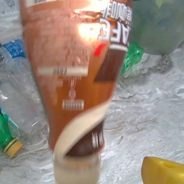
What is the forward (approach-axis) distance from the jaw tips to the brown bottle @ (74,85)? 1 centimeter.
